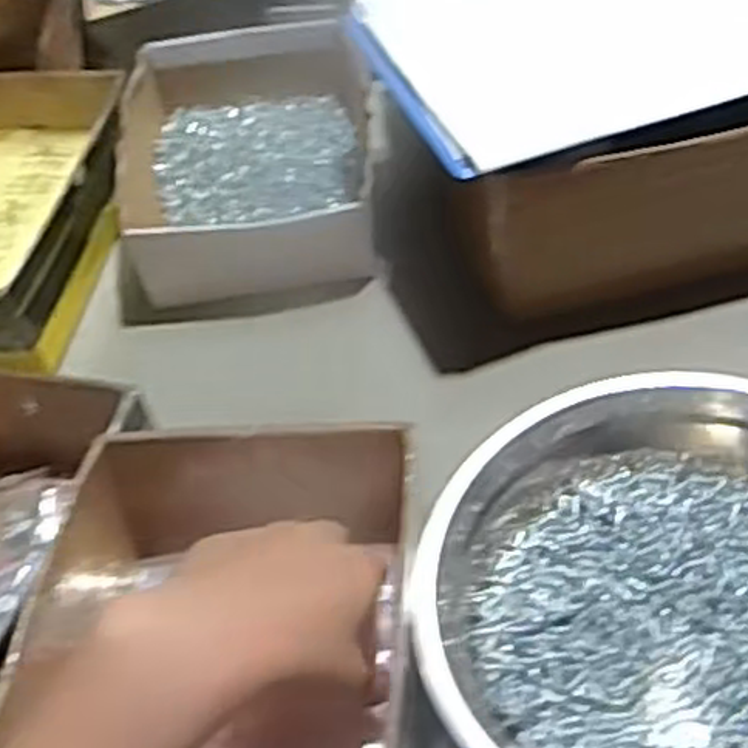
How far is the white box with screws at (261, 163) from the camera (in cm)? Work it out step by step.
Endpoints: (244, 28), (244, 302)
Physical size ~ 20.6 cm
Apparent size = 302 - 28 = 274 px
Focal length ~ 1030 px
Depth = focal length * physical size / apparent size = 1030 * 20.6 / 274 = 77.4 cm
